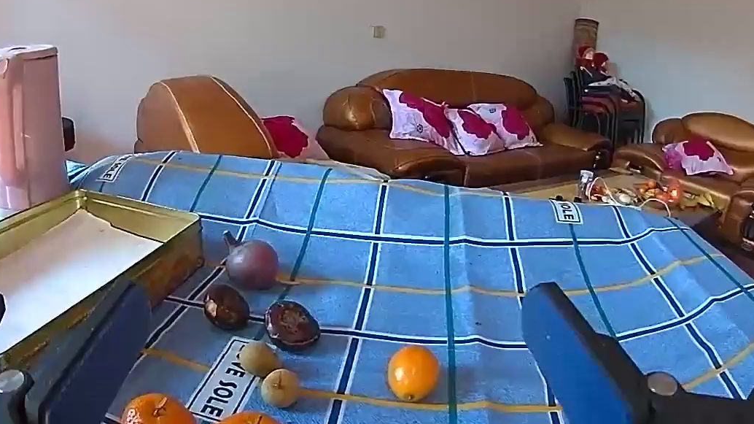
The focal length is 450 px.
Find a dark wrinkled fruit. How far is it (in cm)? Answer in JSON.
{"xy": [226, 307], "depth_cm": 35.5}
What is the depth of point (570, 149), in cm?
295.6
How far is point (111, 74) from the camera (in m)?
2.357
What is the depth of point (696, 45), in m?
2.943
